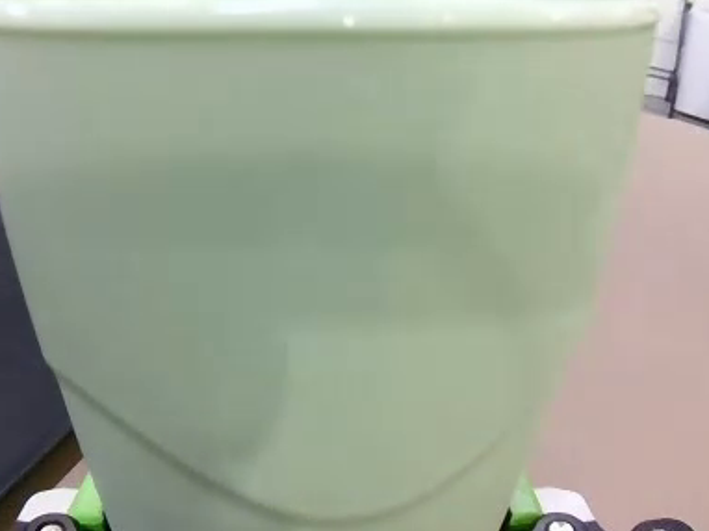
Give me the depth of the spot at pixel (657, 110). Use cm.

About 333.0 cm.

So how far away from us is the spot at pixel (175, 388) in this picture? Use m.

That's 0.062 m.

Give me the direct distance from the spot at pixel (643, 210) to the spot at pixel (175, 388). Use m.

It's about 0.426 m.

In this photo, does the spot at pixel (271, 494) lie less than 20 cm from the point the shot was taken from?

Yep

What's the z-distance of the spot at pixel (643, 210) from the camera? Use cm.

42.8 cm from the camera.

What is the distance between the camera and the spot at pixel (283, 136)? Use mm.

47 mm from the camera.

